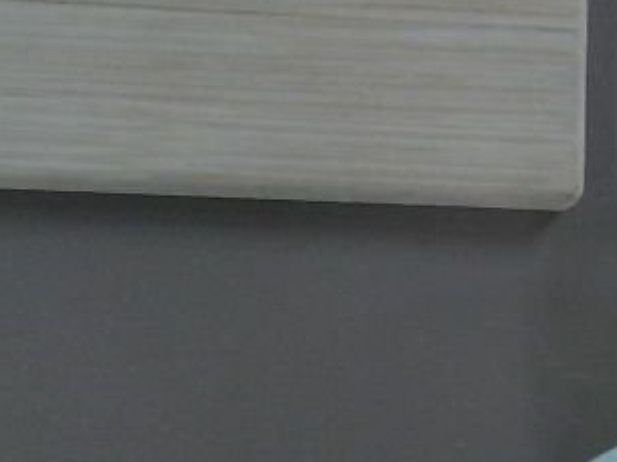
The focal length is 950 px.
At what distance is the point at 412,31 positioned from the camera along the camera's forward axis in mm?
219

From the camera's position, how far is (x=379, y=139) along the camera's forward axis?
21.7 cm

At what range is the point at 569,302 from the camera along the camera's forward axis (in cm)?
22.6

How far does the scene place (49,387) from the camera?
9.14 inches

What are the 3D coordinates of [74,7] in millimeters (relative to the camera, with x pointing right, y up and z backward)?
(-53, 51, -224)

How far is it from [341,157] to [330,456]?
0.07 meters

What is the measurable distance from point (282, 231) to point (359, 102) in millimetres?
37

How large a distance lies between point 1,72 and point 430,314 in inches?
4.46

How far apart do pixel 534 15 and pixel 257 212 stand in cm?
8.1

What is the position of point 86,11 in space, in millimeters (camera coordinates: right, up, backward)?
(-50, 50, -224)

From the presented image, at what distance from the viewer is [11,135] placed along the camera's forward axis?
222 millimetres

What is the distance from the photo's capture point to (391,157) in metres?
0.22

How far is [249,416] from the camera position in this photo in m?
0.23

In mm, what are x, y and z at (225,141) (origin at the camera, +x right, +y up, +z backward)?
(-19, 20, -219)

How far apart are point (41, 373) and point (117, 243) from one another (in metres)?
0.04

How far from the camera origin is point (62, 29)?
22.4 centimetres

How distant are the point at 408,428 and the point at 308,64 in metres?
0.09

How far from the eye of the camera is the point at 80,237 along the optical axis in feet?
0.77
